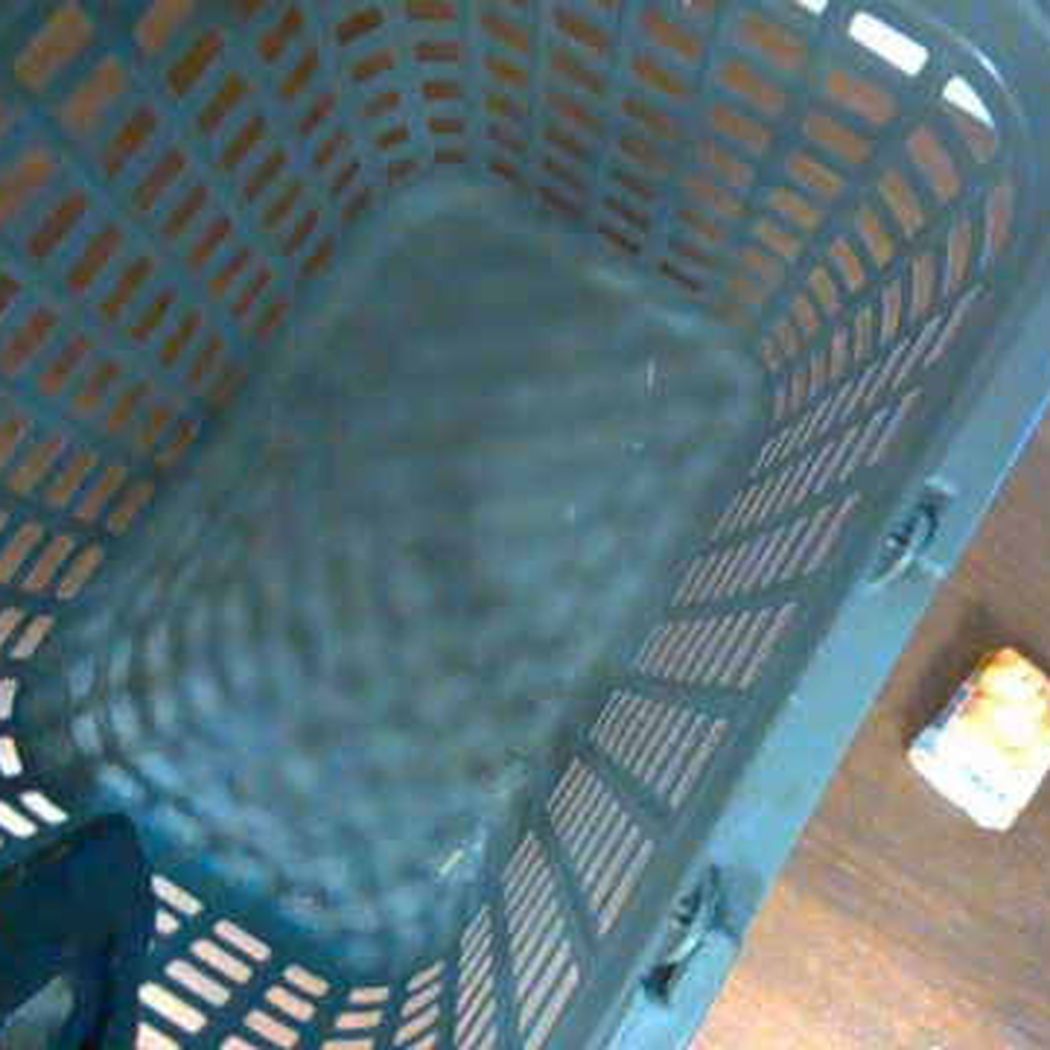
### open gripper how much for the orange box near (993, 739) in metres?
0.078 m.

### How far away from the viewer does the orange box near (993, 739) sit in metres?
0.472 m.

